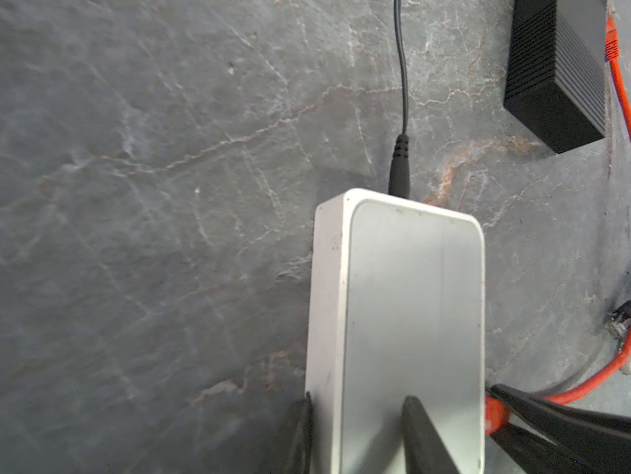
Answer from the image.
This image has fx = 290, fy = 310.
Down or up in the picture: which way must the power lead at 621,317 go to end up at the black ribbed box at 554,94? Up
As pictured, is the black ribbed box at 554,94 to the left or the right of the gripper fingers? Right
Relative to where the black ribbed box at 554,94 is, is the power lead at 621,317 farther from the lens or closer to it? Farther
Along the horizontal axis, does the power lead at 621,317 sit right of the gripper? Write 1 for yes and 0 for no. 1
